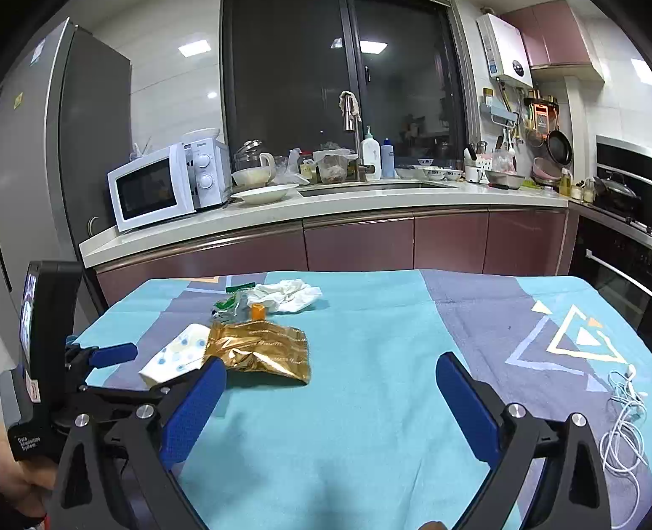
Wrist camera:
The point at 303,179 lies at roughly 112 cm from the camera.
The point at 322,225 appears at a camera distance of 70 cm.
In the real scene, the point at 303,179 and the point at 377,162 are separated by 36 cm, point to point.
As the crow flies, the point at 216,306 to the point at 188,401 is 28 cm.
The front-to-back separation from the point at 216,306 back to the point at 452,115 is 102 cm.
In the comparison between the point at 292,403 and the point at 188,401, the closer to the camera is the point at 188,401.
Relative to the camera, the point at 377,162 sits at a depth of 114 cm.
